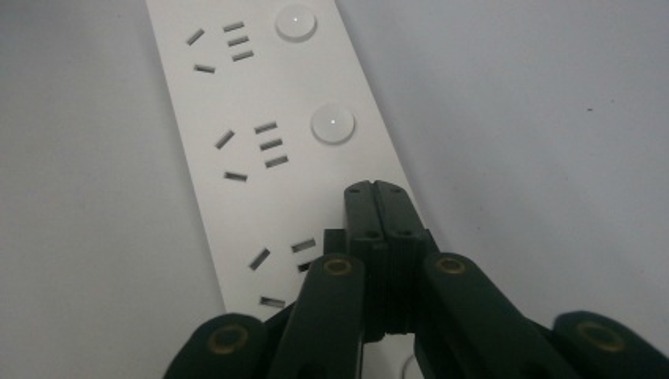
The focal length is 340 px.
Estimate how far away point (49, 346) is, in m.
0.130
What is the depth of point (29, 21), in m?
0.163
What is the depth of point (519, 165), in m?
0.148
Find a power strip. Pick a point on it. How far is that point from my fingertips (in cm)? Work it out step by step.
Where the fingertips would meet: pixel (361, 209), depth ~ 11.2 cm
Power strip: pixel (286, 139), depth ~ 11.7 cm
Forward = object depth - fingertip depth = 11.7 - 11.2 = 0.5 cm
Right of the fingertips ~ -2.5 cm
Down from the fingertips ~ -2.3 cm
Distance = sqrt(forward**2 + right**2 + down**2) = sqrt(0.5**2 + (-2.5)**2 + (-2.3)**2) = 3.4 cm
